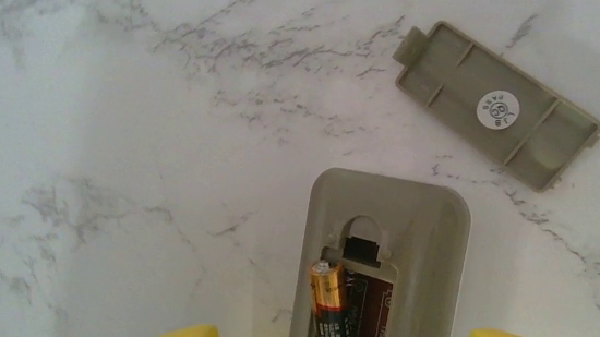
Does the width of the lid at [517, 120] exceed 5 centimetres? no
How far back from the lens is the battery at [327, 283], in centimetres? 11.8 centimetres
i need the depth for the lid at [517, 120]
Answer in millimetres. 118 millimetres
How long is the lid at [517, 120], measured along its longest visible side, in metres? 0.057 metres
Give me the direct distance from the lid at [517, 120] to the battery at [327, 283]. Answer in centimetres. 6.9 centimetres
